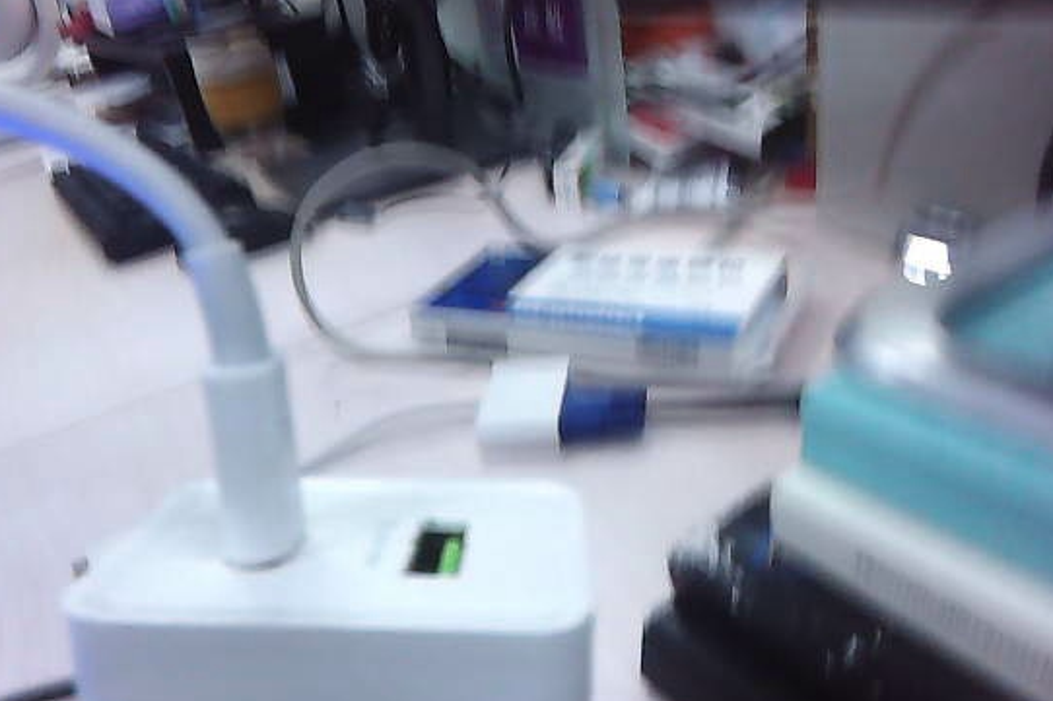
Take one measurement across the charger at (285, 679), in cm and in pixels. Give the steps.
Real size ≈ 4.0 cm
Opposite edges: (78, 679), (589, 679)
Apparent size = 589 - 78 = 511 px
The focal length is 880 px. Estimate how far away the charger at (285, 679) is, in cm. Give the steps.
Distance = focal length · real size / apparent size = 880 · 4.0 / 511 = 6.9 cm
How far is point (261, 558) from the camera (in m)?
0.07
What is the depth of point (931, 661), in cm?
20.9
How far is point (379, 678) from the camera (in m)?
0.07
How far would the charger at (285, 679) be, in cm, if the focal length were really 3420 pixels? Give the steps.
Distance = focal length · real size / apparent size = 3420 · 4.0 / 511 = 26.8 cm
